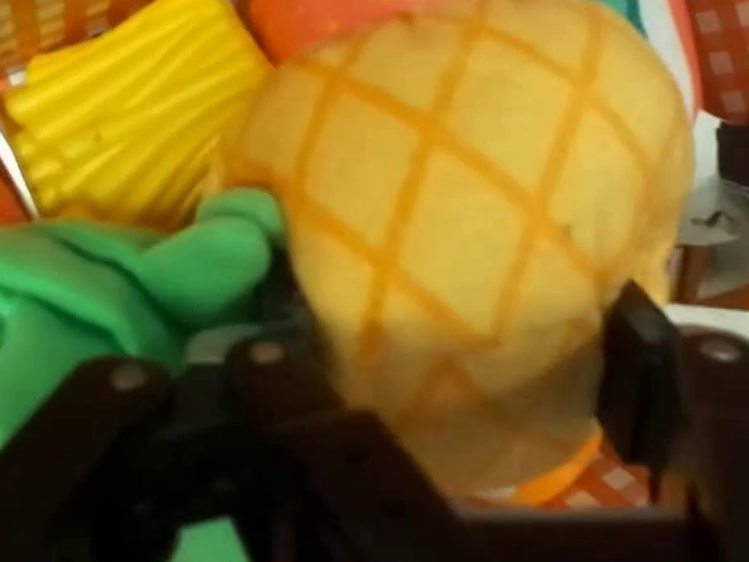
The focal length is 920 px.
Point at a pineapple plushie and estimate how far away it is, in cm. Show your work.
Location: (467, 146)
Edge pixels: (388, 22), (595, 394)
Size in pixels = √((595 − 388)² + (394 − 22)²) = 426 px
True size ≈ 6.8 cm
Distance from the camera = focal length × true size / size in pixels = 920 × 6.8 / 426 = 14.7 cm
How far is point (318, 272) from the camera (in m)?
0.139
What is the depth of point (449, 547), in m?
0.081
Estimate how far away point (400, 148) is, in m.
0.140
